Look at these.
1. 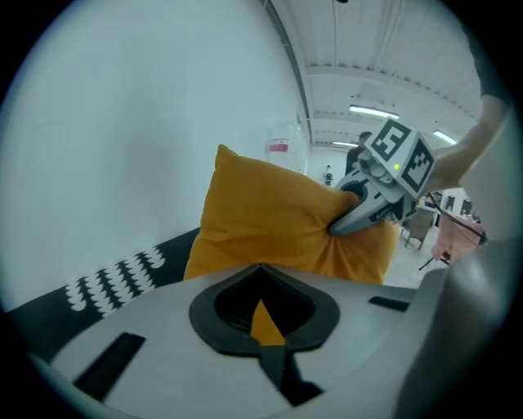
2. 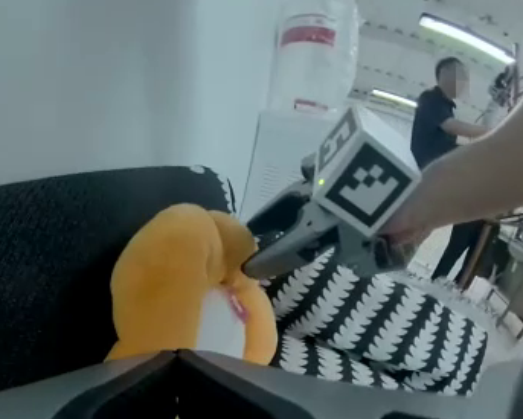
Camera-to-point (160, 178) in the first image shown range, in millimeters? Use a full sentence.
The estimated depth of point (160, 178) in the first image shown from the camera is 325 mm.
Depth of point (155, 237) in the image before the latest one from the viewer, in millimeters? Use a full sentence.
The estimated depth of point (155, 237) in the image before the latest one from the camera is 330 mm.
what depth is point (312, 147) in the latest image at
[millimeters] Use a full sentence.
Looking through the camera, point (312, 147) in the latest image is about 728 mm away.
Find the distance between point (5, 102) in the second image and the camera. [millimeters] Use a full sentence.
The z-distance from the camera to point (5, 102) in the second image is 99 mm.
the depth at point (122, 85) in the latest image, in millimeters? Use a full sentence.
The distance between the lens and point (122, 85) in the latest image is 217 mm.
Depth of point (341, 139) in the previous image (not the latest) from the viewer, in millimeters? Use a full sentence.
Seen from the camera, point (341, 139) in the previous image (not the latest) lies at a depth of 4391 mm.
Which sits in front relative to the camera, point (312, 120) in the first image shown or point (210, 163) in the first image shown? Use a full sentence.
Measured from the camera, the closer of point (312, 120) in the first image shown and point (210, 163) in the first image shown is point (210, 163) in the first image shown.
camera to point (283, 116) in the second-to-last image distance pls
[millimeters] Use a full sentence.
From where the picture was taken, point (283, 116) in the second-to-last image is about 1248 mm away.
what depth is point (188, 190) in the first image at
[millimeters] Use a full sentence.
The camera is separated from point (188, 190) in the first image by 435 mm.
